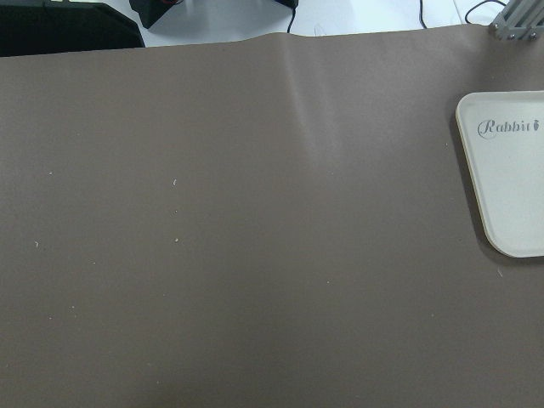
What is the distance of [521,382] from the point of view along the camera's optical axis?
0.415 m

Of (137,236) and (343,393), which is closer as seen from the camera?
(343,393)

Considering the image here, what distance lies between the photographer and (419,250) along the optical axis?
458 millimetres

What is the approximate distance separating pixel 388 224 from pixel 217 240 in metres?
0.202

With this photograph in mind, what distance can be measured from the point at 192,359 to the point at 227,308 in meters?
0.061

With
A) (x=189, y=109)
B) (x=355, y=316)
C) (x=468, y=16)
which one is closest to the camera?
(x=355, y=316)

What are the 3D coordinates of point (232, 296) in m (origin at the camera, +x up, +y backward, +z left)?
(-0.098, -0.432, 0.044)

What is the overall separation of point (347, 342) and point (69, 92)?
0.456 m

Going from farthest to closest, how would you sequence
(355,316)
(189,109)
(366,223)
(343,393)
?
(189,109)
(366,223)
(355,316)
(343,393)

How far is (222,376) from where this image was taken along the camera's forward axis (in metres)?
0.405

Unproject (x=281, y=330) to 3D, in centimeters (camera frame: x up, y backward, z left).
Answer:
(-13.2, -42.2, -1.0)

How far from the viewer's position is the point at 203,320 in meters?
0.422

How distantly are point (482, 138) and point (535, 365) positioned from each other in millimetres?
275

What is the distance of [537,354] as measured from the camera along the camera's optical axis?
425 mm

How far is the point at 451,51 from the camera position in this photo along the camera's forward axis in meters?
0.556

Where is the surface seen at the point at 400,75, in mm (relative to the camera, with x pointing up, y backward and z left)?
(179, -539, -175)

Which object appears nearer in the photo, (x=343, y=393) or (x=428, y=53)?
(x=343, y=393)

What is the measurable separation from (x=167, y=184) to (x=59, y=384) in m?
0.236

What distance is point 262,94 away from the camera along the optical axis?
518mm

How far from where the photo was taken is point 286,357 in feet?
1.356

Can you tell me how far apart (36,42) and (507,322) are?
2.289ft

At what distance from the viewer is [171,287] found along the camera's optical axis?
432 millimetres

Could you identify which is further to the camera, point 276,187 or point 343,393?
point 276,187
